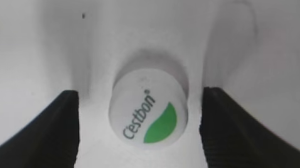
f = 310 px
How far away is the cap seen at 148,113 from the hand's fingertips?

1.1 centimetres

